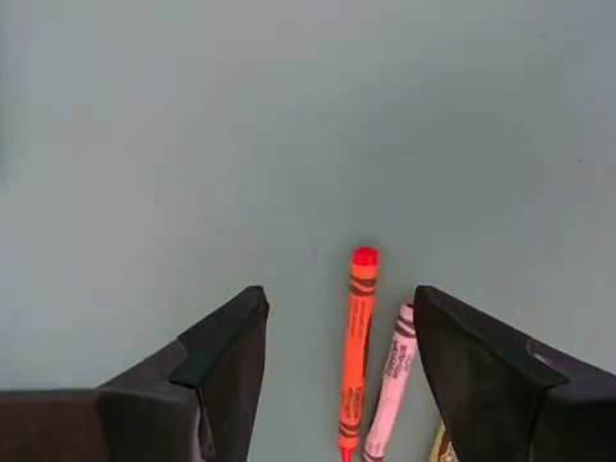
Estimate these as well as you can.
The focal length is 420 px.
[request] Need depth of the orange-red crayon at (358, 347) from the camera. Use cm. Leave out the unit.
[reply] 14.7
[request] Give me the direct distance from the orange-red crayon at (358, 347) to the pale pink crayon at (390, 377). Use cm. Leave out the unit.
[reply] 1.9
[request] Report the depth value at the pale pink crayon at (390, 377). Use cm. Leave out the unit.
[reply] 15.2
[request] How far off is the point at (522, 78) from the point at (161, 126)? Use cm. Leave out the unit.
[reply] 11.9
[request] Has the point at (526, 416) got more than 4.4 centimetres of space between it and the camera?
[reply] Yes.
[request] Can you tell how far the point at (347, 121) is from the camera? Use cm. Leave out the unit.
[reply] 13.7
